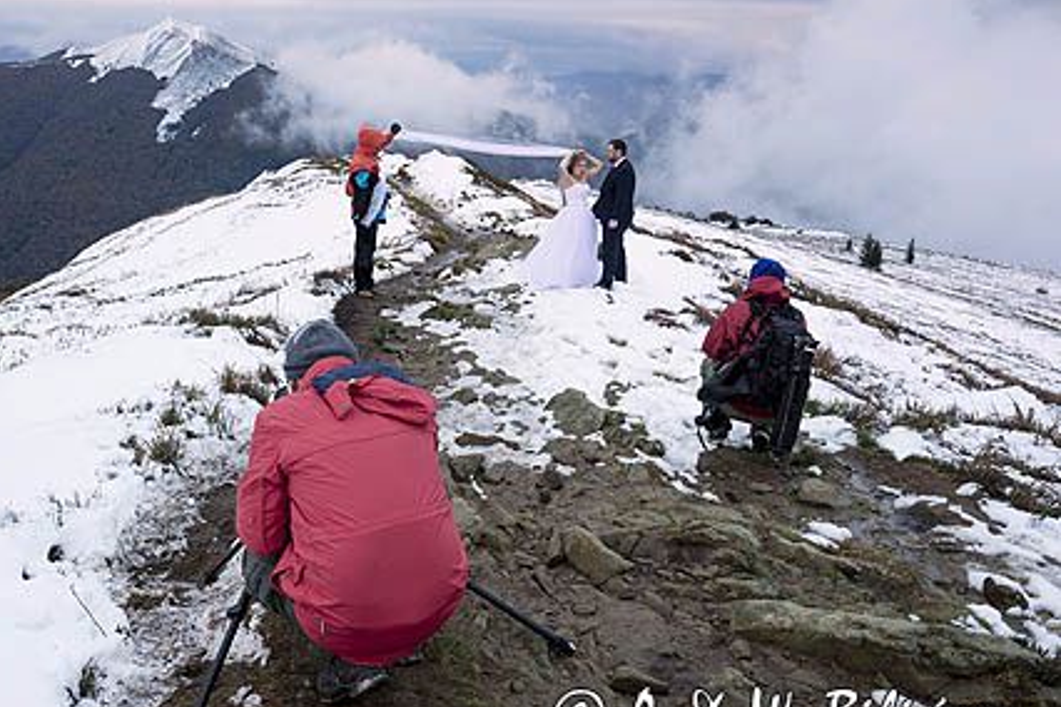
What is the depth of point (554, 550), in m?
7.484
